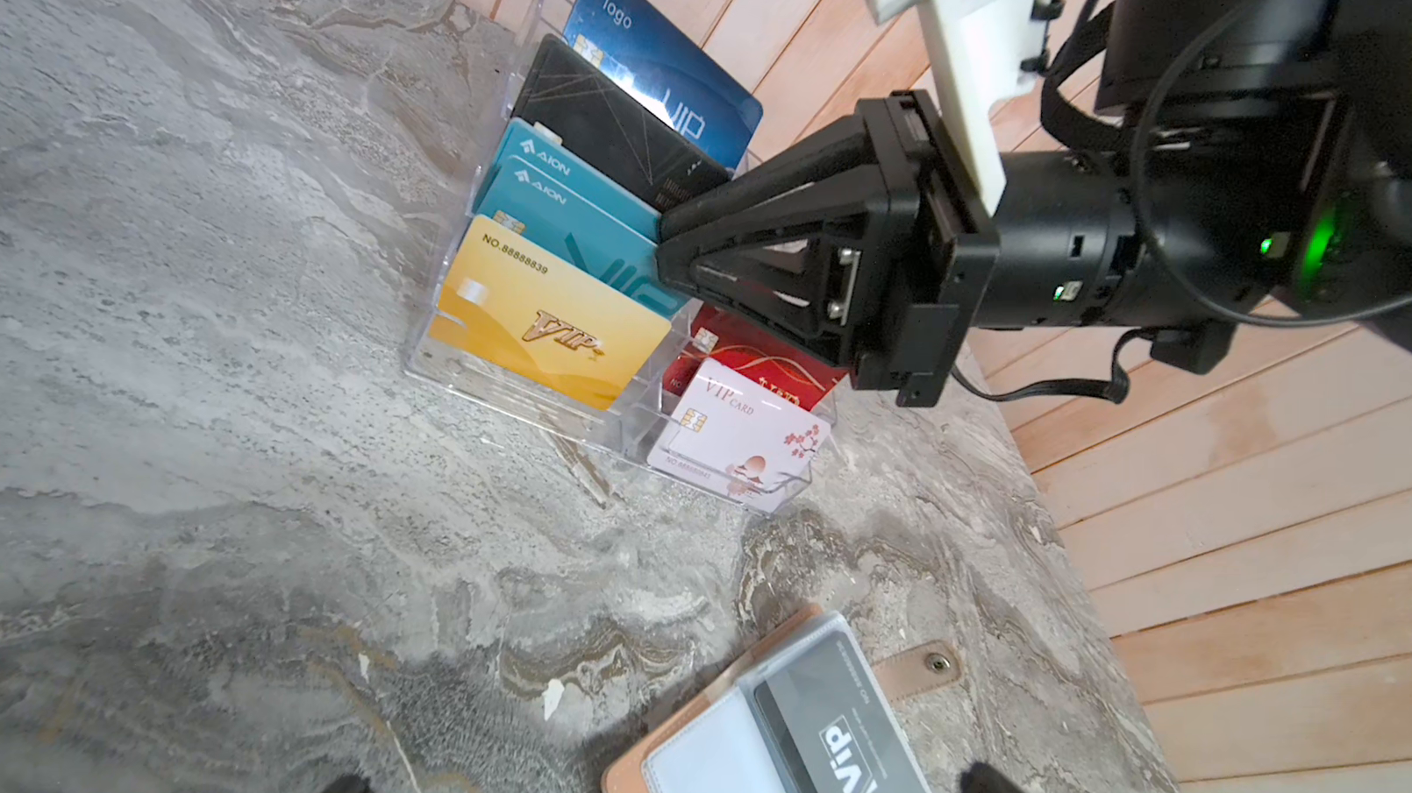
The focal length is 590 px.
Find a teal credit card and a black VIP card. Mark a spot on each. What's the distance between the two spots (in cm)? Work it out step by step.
Teal credit card: at (531, 200), depth ≈ 20.3 cm
Black VIP card: at (571, 102), depth ≈ 20.2 cm
Offset across the image ≈ 3.4 cm
Depth offset = 20.3 - 20.2 = 0.1 cm
Distance = √(offset across the image² + depth offset²) = √(3.4² + 0.1²) = 3.4 cm
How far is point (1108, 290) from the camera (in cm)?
20.3
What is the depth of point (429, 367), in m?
0.232
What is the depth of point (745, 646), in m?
0.275
